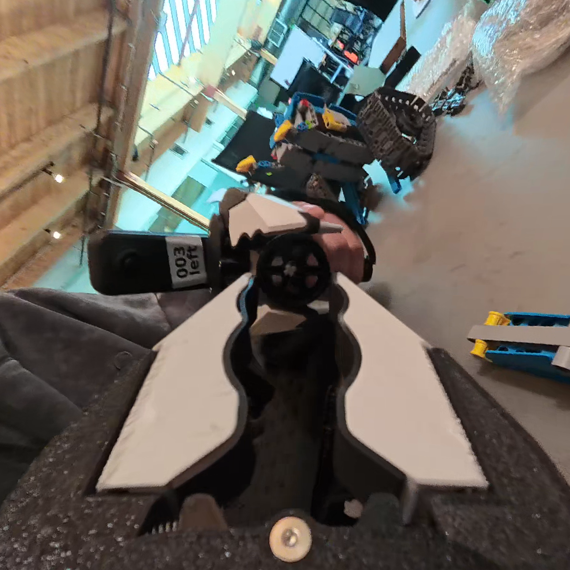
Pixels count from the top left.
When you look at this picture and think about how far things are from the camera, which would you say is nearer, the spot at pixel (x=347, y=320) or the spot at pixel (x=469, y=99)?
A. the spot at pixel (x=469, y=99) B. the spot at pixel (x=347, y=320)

B. the spot at pixel (x=347, y=320)

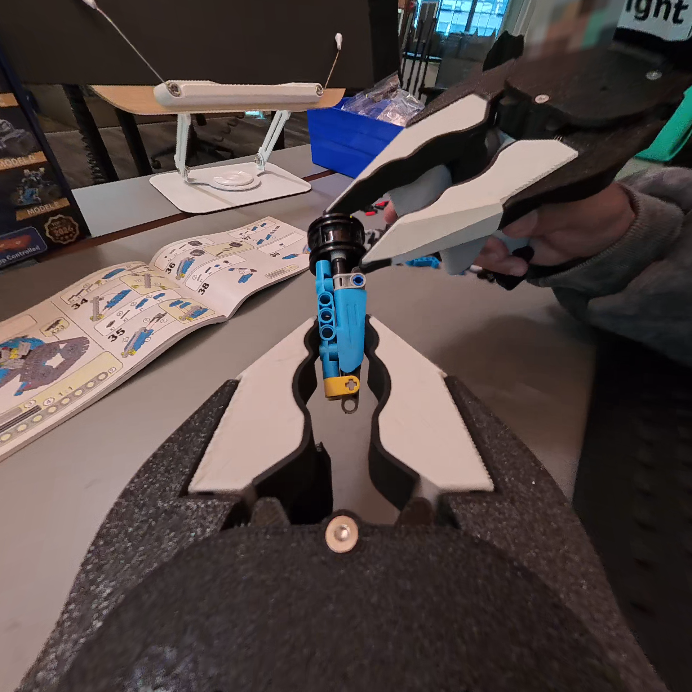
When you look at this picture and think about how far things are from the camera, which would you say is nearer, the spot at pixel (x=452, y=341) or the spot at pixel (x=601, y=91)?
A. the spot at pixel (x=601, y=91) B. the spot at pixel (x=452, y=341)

A. the spot at pixel (x=601, y=91)

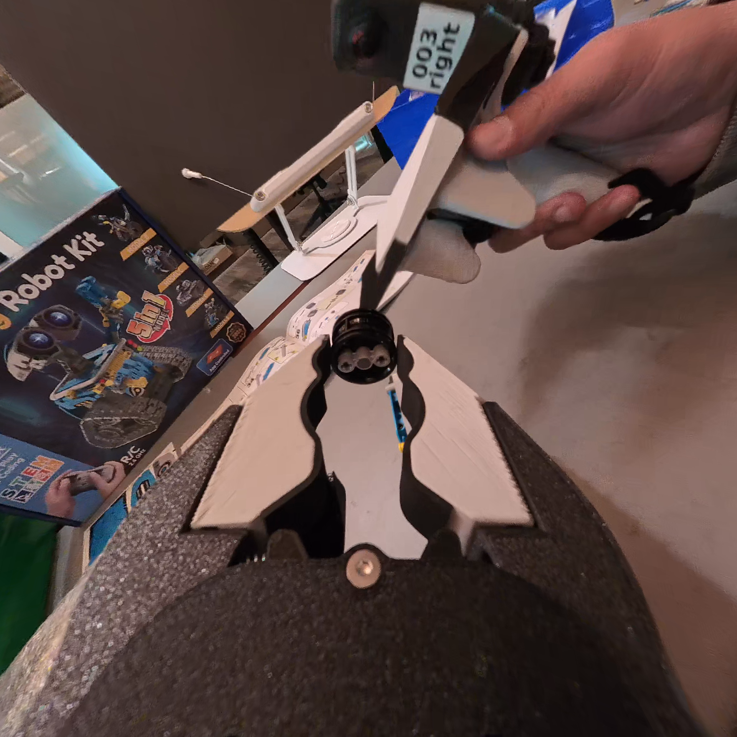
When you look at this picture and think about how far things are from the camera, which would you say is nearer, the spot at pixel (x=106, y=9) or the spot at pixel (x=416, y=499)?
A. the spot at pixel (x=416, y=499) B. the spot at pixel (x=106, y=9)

A. the spot at pixel (x=416, y=499)

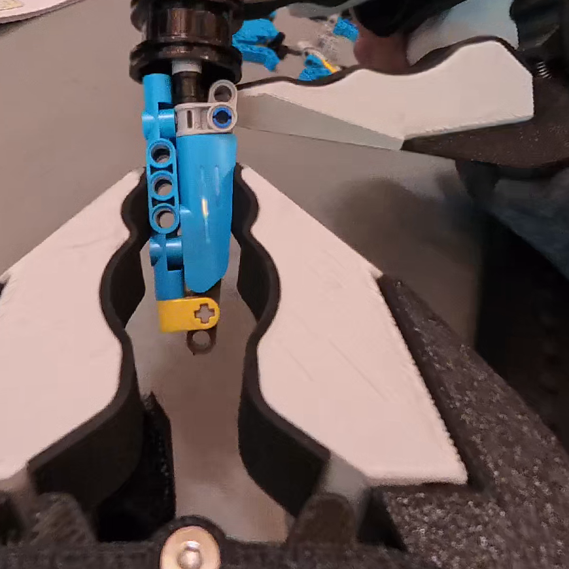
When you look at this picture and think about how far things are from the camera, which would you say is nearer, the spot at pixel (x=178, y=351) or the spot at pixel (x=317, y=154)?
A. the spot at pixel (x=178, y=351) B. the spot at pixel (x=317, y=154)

A. the spot at pixel (x=178, y=351)

